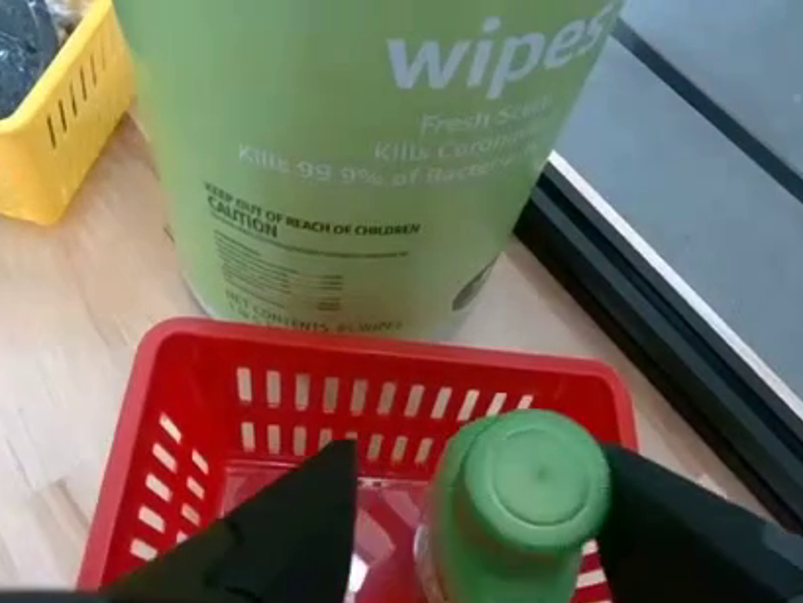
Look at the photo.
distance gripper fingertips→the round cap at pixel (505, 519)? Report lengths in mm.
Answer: 23 millimeters
